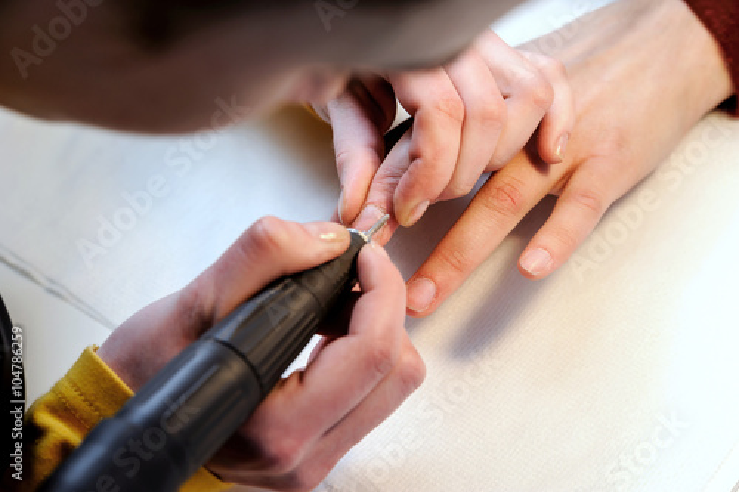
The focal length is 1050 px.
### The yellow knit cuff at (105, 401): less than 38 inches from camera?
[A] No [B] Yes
B

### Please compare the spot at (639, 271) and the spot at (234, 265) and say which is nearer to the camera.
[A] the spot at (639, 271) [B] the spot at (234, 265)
B

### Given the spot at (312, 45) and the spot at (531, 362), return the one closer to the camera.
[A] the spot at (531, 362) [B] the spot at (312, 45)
B

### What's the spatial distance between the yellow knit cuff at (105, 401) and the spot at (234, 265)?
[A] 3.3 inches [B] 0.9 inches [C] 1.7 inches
A

